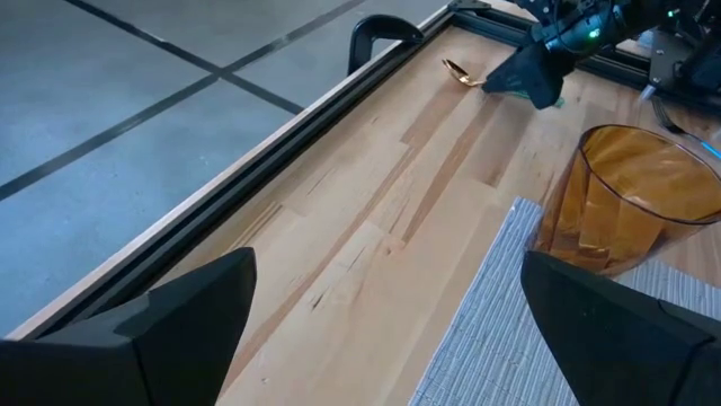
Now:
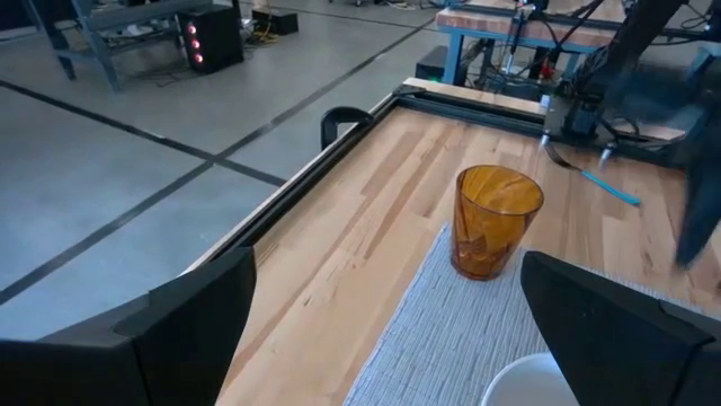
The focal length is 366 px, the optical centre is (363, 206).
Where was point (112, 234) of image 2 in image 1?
[105, 145]
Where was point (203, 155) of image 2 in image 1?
[208, 66]
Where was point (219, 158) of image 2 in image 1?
[225, 72]
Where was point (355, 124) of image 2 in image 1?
[397, 42]
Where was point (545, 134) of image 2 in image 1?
[651, 85]
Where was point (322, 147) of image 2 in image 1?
[351, 69]
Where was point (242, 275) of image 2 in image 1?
on the gripper
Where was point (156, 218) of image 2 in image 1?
[153, 133]
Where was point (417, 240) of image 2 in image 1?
[478, 220]
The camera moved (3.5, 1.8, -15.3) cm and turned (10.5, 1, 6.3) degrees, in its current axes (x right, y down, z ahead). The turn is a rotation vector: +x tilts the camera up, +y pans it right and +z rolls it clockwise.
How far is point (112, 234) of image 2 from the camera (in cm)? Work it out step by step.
In image 1: (105, 145)
Lens distortion: small
With the camera's turn undone = (105, 145) rotated by (-10.5, -1, -6.3) degrees = (96, 241)
Disparity in x = 96 - 112 = -16 px
Pixels from centre = 96 - 363 = -267 px
Depth = (focal length * move right - pixels from centre * move ahead) / disparity = (366 * 3.5 - (-267) * (-15.3)) / (-16) = (1281 - 4085.1) / (-16) = -2804.1 / (-16) = 175.3 cm
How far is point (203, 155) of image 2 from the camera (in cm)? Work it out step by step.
In image 1: (208, 66)
Lens distortion: small
With the camera's turn undone = (208, 66) rotated by (-10.5, -1, -6.3) degrees = (198, 155)
Disparity in x = 198 - 203 = -5 px, too small to triangulate
Depth ~ 232.8 cm
